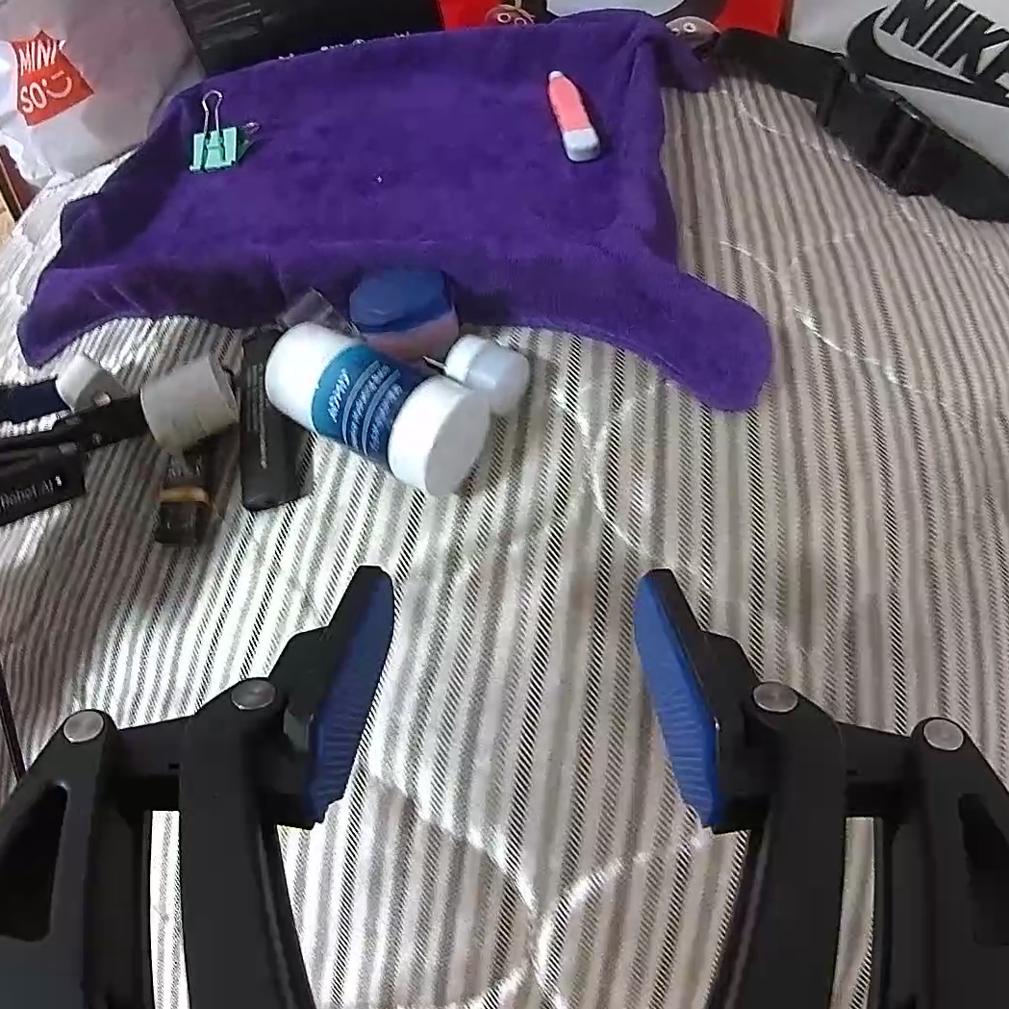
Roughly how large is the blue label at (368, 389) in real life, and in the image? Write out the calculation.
True size: about 3.1 cm
Edge pixels: (342, 444), (384, 357)
Size in pixels = sqrt((384 - 342)^2 + (444 - 357)^2) = 97 px
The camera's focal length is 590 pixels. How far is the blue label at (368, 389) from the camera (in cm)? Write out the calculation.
Depth = focal length * true size / size in pixels = 590 * 3.1 / 97 = 18.9 cm
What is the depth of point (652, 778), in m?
0.142
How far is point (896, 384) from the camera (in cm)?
19.1
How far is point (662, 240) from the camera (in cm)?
19.7
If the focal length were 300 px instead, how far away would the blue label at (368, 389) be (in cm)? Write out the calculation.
Depth = focal length * true size / size in pixels = 300 * 3.1 / 97 = 9.6 cm
